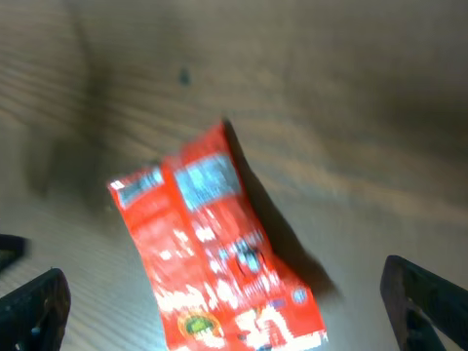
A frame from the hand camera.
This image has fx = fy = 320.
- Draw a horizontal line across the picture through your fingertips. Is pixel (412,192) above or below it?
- Above.
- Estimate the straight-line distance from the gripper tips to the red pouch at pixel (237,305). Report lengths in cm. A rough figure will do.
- About 13 cm.
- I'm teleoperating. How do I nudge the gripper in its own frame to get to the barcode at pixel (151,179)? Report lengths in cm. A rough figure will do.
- 5 cm left / 3 cm down / 14 cm forward.
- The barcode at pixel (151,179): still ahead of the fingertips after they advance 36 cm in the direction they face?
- No.
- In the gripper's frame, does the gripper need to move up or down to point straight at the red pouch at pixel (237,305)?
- Down.
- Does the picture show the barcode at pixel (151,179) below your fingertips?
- No.
